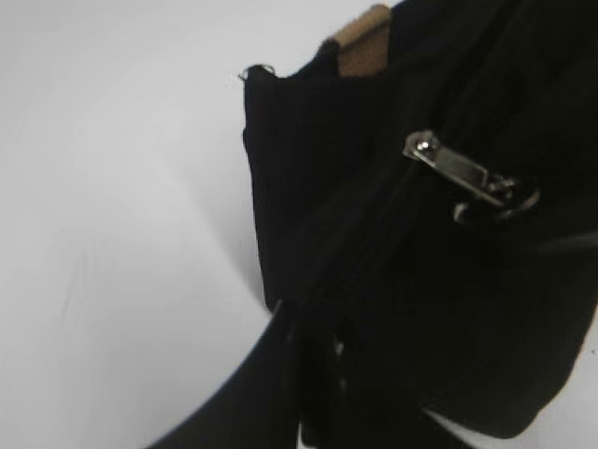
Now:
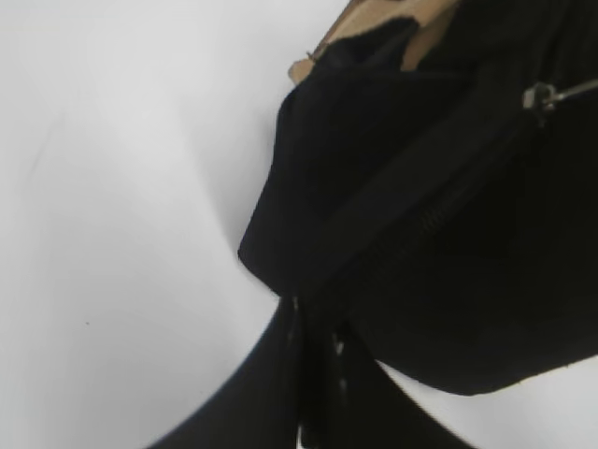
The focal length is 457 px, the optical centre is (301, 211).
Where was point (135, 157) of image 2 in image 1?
[142, 287]
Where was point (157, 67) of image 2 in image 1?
[152, 195]
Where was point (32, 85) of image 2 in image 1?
[39, 237]
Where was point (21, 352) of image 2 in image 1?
out of view
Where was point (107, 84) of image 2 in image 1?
[108, 221]
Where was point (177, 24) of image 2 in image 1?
[166, 151]
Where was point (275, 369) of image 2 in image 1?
on the gripper
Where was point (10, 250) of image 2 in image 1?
[32, 408]
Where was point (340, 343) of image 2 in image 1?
on the gripper
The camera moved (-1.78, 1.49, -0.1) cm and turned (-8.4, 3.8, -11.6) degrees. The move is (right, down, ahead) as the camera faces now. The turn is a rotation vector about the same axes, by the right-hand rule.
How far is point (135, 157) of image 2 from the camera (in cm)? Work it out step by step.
Same point in image 1: (142, 287)
Lens distortion: small
With the camera's turn undone = (142, 287) rotated by (8.4, -3.8, 11.6) degrees = (103, 184)
Parallax in x = 103 - 135 = -32 px
Pixels from centre = 103 - 301 = -198 px
Depth = (focal length × move right - pixels from centre × move ahead) / parallax = (457 × (-1.78) - (-198) × (-0.1)) / (-32) = (-813.46 - 19.8) / (-32) = -833.26 / (-32) = 26.0 cm
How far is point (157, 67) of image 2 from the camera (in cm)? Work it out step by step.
Same point in image 1: (152, 195)
Lens distortion: small
With the camera's turn undone = (152, 195) rotated by (8.4, -3.8, 11.6) degrees = (128, 92)
Parallax in x = 128 - 157 = -29 px
Pixels from centre = 128 - 301 = -173 px
Depth = (focal length × move right - pixels from centre × move ahead) / parallax = (457 × (-1.78) - (-173) × (-0.1)) / (-29) = (-813.46 - 17.3) / (-29) = -830.76 / (-29) = 28.6 cm
